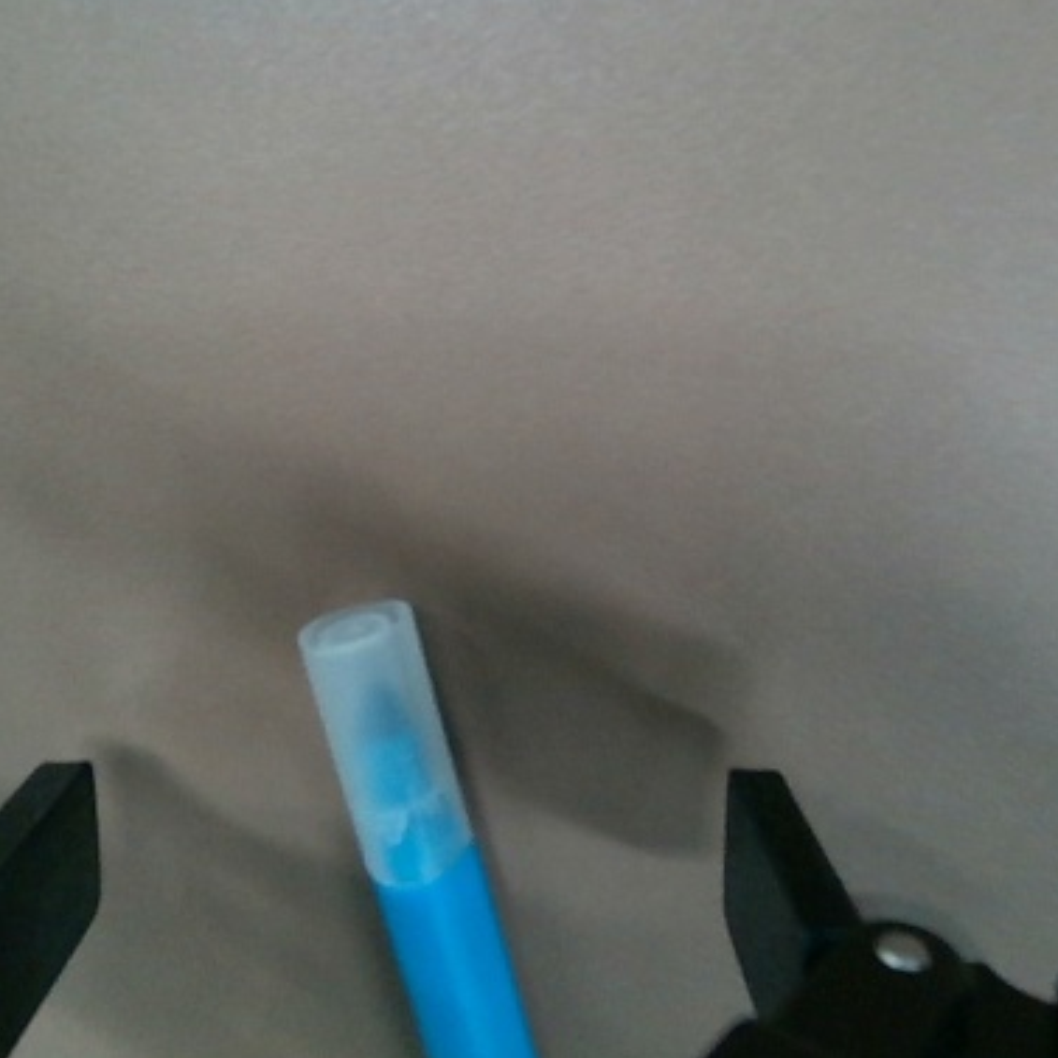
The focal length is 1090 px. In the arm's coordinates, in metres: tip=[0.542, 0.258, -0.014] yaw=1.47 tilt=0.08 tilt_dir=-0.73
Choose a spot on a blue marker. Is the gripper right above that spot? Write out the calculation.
Blue marker: pixel (430, 902)
Going straight down, the gripper lands at: (423, 798)
Offset right in the picture ≈ 0.002 m
Offset up in the picture ≈ -0.005 m
Picture right, in the arm's axes = (cos(yaw), sin(yaw)) = (cos(1.47), sin(1.47)) = (0.101, 0.995)
Picture up, in the arm's axes = (-sin(yaw), cos(yaw)) = (-0.995, 0.101)
Move = offset right × picture right + offset up × picture up = 0.002 × (0.101, 0.995) + (-0.005) × (-0.995, 0.101) = (0.005, 0.001) m
New position = tip + move = (0.542, 0.258) + (0.005, 0.001) = (0.547, 0.259) m
Length of the move = √(0.005² + 0.001²) = 0.005 m
Lined up (within 0.02 m)? 0.005 < 0.02, so yes
